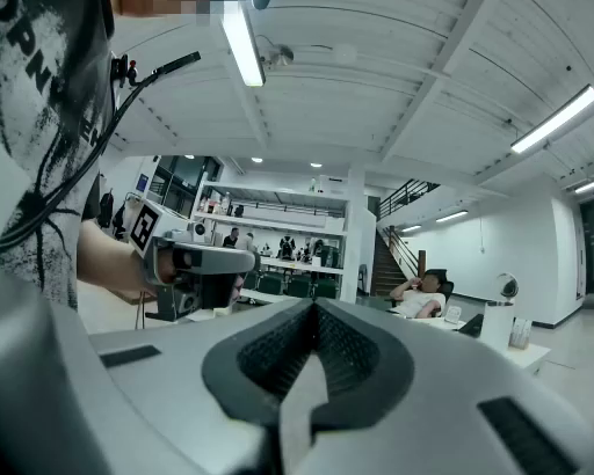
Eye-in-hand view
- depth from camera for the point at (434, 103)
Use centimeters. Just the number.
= 122.6
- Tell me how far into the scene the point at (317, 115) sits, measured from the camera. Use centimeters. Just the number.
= 193.6
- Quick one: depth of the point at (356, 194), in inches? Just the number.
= 96.2
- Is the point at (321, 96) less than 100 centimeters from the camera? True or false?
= false
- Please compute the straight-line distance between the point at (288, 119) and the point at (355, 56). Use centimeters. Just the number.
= 139.2
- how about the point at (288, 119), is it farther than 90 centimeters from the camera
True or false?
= true
